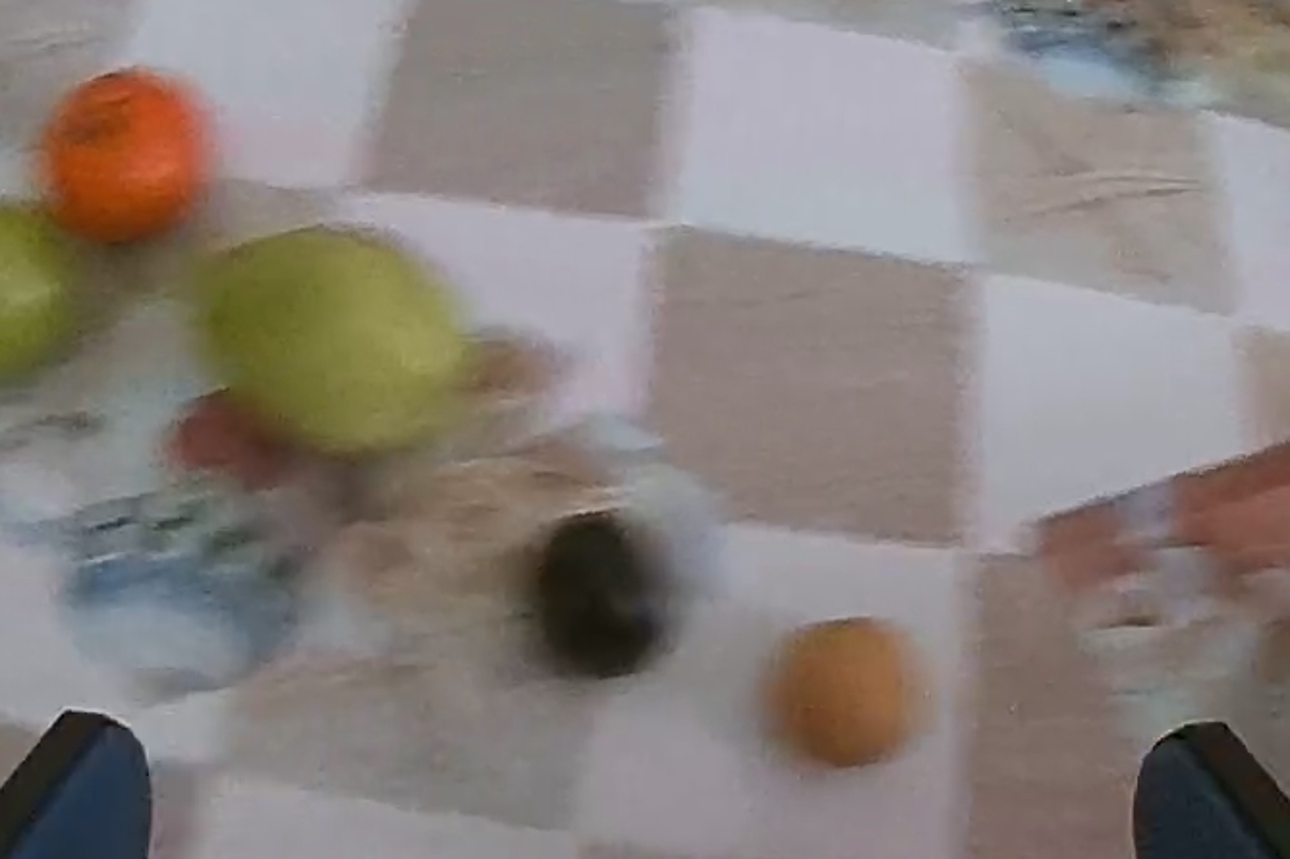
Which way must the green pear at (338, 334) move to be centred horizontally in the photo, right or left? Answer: right
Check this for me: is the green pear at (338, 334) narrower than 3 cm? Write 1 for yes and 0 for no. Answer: 0
